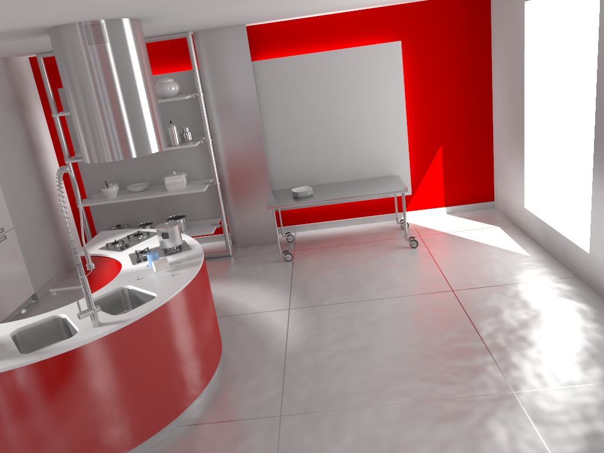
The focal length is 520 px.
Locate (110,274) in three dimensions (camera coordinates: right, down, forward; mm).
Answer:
(-1578, 396, 4312)

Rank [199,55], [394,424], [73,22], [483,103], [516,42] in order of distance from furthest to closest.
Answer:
1. [483,103]
2. [199,55]
3. [516,42]
4. [73,22]
5. [394,424]

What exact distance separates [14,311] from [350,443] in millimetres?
4120

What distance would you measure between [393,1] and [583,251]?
3134mm

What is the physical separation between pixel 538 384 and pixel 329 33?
4.47m

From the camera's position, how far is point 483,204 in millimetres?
6756

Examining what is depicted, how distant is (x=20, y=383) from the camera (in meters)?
2.75

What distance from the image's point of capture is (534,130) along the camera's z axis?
5.48 metres

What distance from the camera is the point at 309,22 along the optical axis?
6114mm

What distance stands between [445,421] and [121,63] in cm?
318

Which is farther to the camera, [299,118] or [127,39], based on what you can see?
[299,118]

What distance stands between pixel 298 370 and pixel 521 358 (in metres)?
1.58

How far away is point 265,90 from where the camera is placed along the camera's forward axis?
19.9 feet

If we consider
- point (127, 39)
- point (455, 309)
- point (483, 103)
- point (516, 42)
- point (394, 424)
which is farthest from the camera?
point (483, 103)

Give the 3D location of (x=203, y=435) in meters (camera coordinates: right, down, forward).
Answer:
(-0.62, 1.33, 3.33)

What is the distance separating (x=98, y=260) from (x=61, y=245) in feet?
8.39

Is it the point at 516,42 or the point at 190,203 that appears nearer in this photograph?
the point at 516,42

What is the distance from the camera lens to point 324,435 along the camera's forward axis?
3.18m

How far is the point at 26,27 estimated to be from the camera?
3381 mm

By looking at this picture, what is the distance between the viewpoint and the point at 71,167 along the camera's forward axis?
6050 mm

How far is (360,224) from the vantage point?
6.86 metres

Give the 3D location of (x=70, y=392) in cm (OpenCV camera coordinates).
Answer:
(-127, 91, 287)

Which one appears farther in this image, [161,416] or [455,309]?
[455,309]
